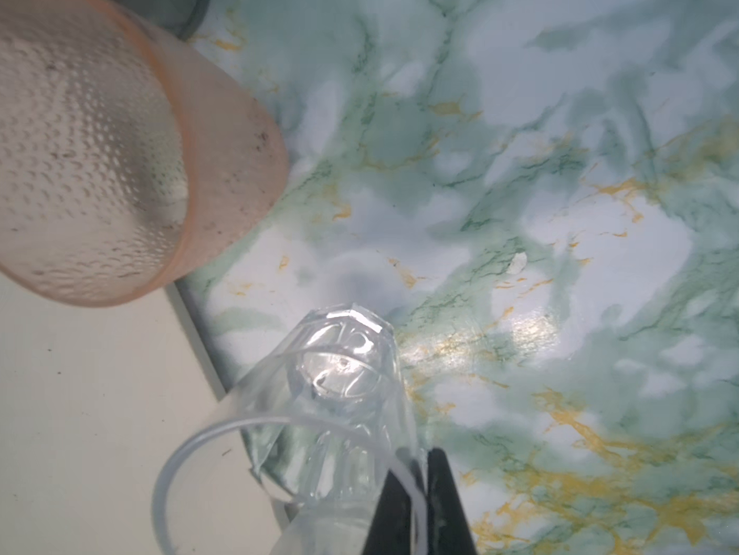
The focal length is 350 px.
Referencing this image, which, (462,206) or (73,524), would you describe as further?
(73,524)

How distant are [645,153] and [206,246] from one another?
16.5 cm

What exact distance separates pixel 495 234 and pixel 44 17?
154 mm

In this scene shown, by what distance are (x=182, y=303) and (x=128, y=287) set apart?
8.4 cm

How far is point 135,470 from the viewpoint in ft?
0.767

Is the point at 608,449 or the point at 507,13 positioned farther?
the point at 608,449

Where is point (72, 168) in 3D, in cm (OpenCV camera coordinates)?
(-10.0, -3.5, 13.3)

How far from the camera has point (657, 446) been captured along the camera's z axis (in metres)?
0.164

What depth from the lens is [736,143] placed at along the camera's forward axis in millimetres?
123

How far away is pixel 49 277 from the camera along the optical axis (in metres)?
0.110

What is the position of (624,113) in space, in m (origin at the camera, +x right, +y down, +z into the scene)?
(0.102, -0.062, 0.129)

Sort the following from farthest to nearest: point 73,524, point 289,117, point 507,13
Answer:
point 73,524 → point 289,117 → point 507,13

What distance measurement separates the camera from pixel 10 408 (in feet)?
0.780

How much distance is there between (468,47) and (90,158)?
0.146 meters

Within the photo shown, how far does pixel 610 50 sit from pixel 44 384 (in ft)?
1.068

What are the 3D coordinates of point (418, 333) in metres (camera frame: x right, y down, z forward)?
(0.025, 0.026, 0.174)

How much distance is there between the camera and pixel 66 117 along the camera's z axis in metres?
0.128

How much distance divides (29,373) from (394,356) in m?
0.211

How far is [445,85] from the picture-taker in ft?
0.461

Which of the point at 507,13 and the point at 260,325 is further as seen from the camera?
the point at 260,325

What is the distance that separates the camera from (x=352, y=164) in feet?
0.517

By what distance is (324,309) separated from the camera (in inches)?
7.10

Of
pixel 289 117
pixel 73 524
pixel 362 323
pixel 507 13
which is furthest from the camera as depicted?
pixel 73 524
